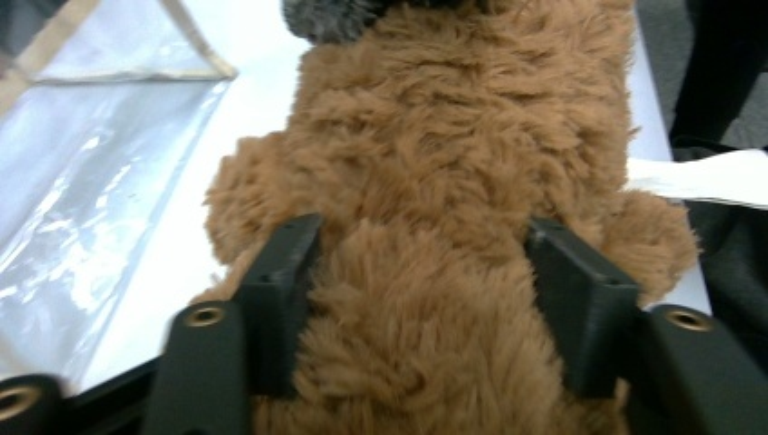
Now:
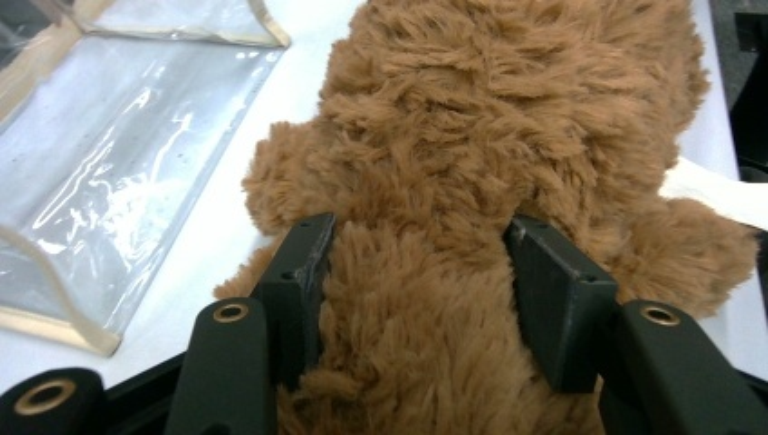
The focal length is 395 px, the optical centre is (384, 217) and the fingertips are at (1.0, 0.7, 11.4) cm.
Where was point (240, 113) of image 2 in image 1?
[189, 147]
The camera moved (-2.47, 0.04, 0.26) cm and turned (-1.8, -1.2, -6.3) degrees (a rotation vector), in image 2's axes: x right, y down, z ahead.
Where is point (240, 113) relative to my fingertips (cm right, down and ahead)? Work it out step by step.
In image 1: (189, 147)
Lens distortion: small
Without the rotation = (189, 147) rotated by (1.8, 1.2, 6.3) degrees = (207, 114)
Shift in x = 207 - 240 = -33 px
Pixels from centre = 207 - 384 = -177 px
Depth = (focal length * move right - pixels from centre * move ahead) / shift = (395 * (-2.47) - (-177) * 0.26) / (-33) = (-975.65 - (-46.02)) / (-33) = -929.63 / (-33) = 28.2 cm
Right of the camera = (x - centre x) * depth / focal length = (240 - 384) * 28.2 / 395 = -10.3 cm
Down from the camera = (y - centre y) * depth / focal length = (113 - 217) * 28.2 / 395 = -7.4 cm
From the fingertips = (right, down, depth) - fingertips = (-10.3, -7.4, 28.2) - (1.0, 0.7, 11.4) = (-11.3, -8.1, 16.8) cm
Would the fingertips close on that exact spot? no
